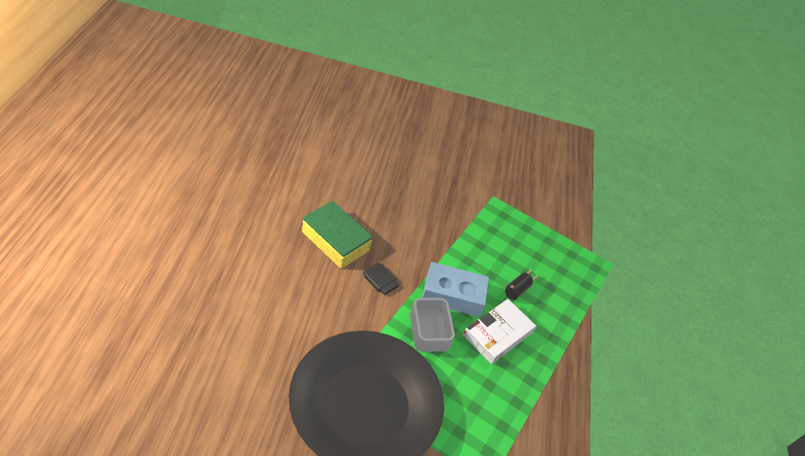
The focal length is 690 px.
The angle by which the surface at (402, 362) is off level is 27°.
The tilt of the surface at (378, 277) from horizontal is 1°.
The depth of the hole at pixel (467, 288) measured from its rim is 0.5 cm.
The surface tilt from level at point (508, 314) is 0°.
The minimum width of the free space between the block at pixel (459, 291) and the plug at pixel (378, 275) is 3.6 cm.
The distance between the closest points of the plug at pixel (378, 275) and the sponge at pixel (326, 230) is 2.5 cm.
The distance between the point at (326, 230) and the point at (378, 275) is 10.0 cm.
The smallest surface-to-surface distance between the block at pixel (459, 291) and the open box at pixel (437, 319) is 0.6 cm.
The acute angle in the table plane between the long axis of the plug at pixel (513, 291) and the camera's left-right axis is 45°.
